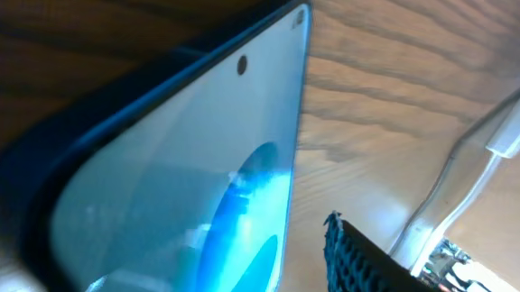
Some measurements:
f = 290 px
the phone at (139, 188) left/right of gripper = Left.
